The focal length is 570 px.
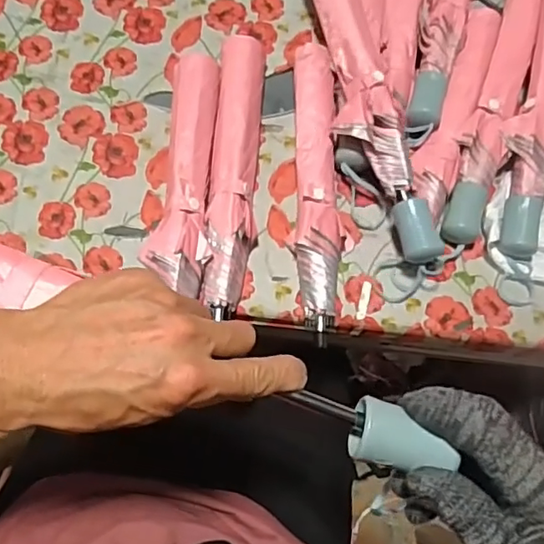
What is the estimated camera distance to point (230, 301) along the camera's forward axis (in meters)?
0.55

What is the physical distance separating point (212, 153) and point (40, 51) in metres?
0.25

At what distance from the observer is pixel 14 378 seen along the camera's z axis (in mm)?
263

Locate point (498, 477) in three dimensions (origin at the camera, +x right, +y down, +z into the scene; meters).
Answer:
(0.116, 0.106, 0.293)

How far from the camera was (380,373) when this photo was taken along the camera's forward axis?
1.30m

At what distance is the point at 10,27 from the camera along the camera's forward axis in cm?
67.1

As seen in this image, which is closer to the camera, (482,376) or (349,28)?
(349,28)

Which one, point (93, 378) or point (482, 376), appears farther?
point (482, 376)

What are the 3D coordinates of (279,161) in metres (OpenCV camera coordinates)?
(0.008, -0.123, 0.632)

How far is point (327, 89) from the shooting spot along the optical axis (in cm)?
62.5

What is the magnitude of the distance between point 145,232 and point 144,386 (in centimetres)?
34.3

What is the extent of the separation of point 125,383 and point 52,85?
49.4 centimetres

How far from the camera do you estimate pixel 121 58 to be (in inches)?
26.23

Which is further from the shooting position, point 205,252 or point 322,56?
point 322,56

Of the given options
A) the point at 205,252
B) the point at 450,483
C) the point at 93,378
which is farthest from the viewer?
the point at 205,252

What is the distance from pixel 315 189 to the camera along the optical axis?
0.58m

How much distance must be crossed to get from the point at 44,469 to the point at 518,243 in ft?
1.76

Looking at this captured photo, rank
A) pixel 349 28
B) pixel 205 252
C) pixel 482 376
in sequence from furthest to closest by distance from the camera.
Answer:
pixel 482 376 → pixel 349 28 → pixel 205 252

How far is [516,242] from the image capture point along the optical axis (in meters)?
0.59

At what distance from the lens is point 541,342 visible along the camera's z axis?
0.59 m

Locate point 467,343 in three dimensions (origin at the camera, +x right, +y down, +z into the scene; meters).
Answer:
(0.200, 0.074, 0.583)

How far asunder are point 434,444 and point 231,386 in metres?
0.12

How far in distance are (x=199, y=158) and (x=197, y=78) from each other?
9.5cm
